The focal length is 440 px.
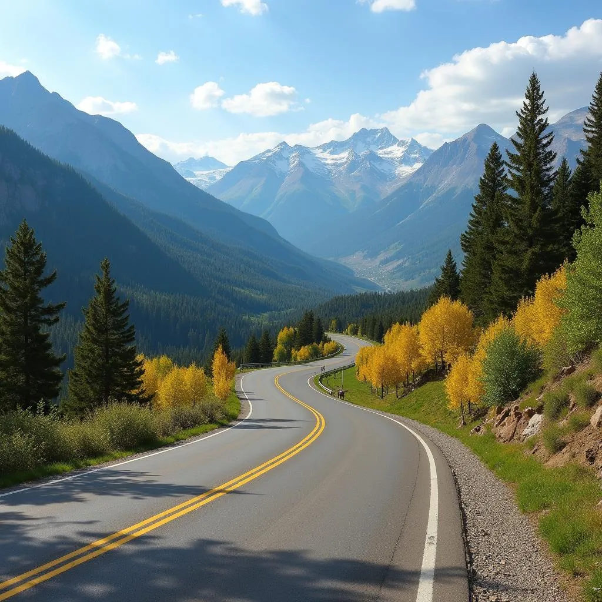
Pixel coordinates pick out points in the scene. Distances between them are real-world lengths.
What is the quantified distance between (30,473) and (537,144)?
117 ft

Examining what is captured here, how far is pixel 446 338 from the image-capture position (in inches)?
1748

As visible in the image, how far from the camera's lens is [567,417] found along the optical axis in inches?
454

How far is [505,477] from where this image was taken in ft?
37.0

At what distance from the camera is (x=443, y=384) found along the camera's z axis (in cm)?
4309

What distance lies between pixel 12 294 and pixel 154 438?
57.1ft

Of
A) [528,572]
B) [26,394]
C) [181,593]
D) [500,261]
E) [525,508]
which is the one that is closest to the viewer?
[181,593]

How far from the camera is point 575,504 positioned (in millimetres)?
7523

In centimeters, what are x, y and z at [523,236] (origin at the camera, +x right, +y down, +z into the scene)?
(1608, -465, 3189)

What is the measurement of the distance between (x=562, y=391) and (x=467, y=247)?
41.8 metres

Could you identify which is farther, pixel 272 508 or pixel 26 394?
pixel 26 394

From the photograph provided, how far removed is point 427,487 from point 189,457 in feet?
23.1

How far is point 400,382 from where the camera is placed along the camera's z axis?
6856cm

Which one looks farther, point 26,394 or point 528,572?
point 26,394

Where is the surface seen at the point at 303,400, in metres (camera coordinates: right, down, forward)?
(0.22, 10.71, 47.72)

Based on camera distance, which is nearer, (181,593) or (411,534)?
(181,593)

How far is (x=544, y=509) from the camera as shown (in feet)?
26.8

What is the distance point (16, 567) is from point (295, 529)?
3.73m

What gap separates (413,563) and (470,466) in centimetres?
868

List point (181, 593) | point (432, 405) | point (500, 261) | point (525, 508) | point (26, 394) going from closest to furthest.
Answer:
point (181, 593) → point (525, 508) → point (26, 394) → point (500, 261) → point (432, 405)

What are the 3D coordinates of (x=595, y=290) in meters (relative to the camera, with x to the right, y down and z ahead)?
(9.20, -0.34, 13.77)

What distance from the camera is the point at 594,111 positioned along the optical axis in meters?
37.8

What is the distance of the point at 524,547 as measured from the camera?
6.77 m
